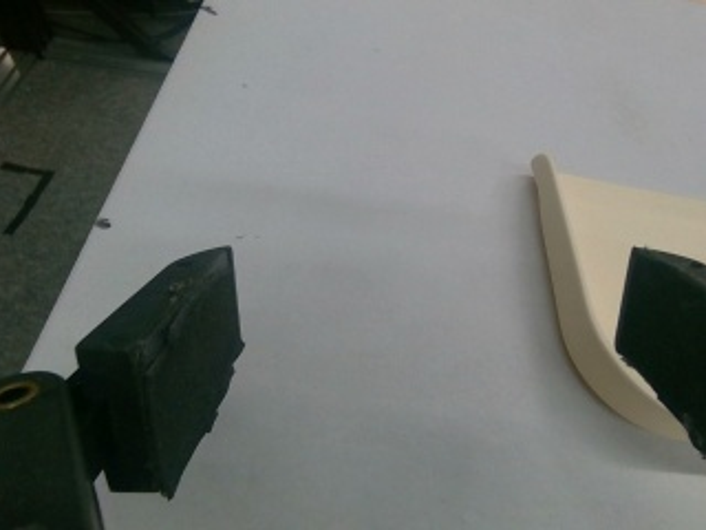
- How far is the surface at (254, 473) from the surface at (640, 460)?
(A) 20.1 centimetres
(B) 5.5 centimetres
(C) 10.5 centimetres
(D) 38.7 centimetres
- C
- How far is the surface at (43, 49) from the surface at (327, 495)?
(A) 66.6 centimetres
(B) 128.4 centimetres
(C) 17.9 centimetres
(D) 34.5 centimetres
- B
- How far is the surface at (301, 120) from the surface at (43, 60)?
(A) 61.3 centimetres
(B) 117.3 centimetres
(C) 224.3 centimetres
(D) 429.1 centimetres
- B
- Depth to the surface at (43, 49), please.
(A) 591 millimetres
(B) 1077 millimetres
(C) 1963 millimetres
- B
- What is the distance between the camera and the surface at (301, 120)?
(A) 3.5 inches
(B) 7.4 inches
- B
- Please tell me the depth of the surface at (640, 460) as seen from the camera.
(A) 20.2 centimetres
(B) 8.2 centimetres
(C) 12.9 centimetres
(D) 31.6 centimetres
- C
